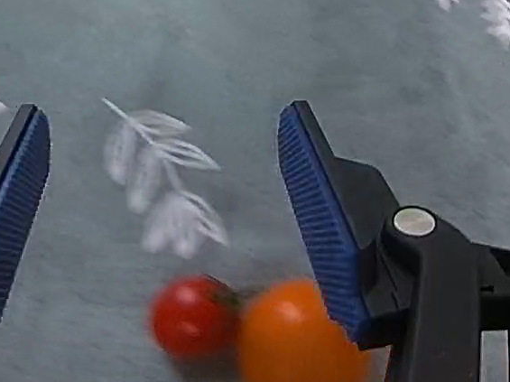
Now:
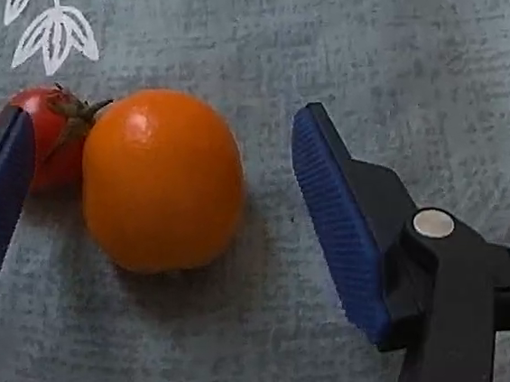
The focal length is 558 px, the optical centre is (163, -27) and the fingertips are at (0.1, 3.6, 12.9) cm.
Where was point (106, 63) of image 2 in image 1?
[235, 246]
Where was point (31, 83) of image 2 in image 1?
[174, 268]
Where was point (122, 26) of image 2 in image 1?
[243, 212]
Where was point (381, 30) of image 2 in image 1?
[457, 204]
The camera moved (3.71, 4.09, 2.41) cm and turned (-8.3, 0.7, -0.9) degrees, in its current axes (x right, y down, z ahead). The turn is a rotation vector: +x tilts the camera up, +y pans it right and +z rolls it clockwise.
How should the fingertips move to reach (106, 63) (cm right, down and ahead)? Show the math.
Same point in image 1: (235, 246)
Lens distortion: significant, but it mostly cancels in the depth
With the camera's turn undone = (235, 246) rotated by (8.3, -0.7, 0.9) degrees = (221, 152)
Disparity in x = 221 - 106 = 115 px
Pixels from centre = 221 - 163 = 58 px
Depth = (focal length · move right - pixels from centre · move ahead) / disparity = (558 · 3.71 - 58 · 2.41) / 115 = (2070.18 - 139.78) / 115 = 1930.4 / 115 = 16.8 cm
Right of the camera = (x - centre x) · depth / focal length = (106 - 163) · 16.8 / 558 = -1.7 cm
Down from the camera = (y - centre y) · depth / focal length = (63 - (-27)) · 16.8 / 558 = 2.7 cm
Offset = (right, down, depth) - fingertips = (-1.7, 2.7, 16.8) - (0.1, 3.6, 12.9) = (-1.8, -0.9, 3.9) cm
Would closing now pinch that exact spot? no
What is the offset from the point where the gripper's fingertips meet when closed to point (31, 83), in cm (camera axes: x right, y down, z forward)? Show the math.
Same point in image 1: (174, 268)
Lens distortion: significant, but it mostly cancels in the depth
With the camera's turn undone = (174, 268) rotated by (8.3, -0.7, 0.9) degrees = (163, 171)
Disparity in x = 163 - 31 = 132 px
Pixels from centre = 163 - 163 = 0 px
Depth = (focal length · move right - pixels from centre · move ahead) / disparity = (558 · 3.71 - 0 · 2.41) / 132 = (2070.18 - 0) / 132 = 2070.18 / 132 = 15.7 cm
Right of the camera ≈ -3.9 cm
Down from the camera ≈ 3.2 cm
Offset = (right, down, depth) - fingertips = (-3.9, 3.2, 15.7) - (0.1, 3.6, 12.9) = (-4.0, -0.4, 2.8) cm
Would closing now pinch that exact spot? no
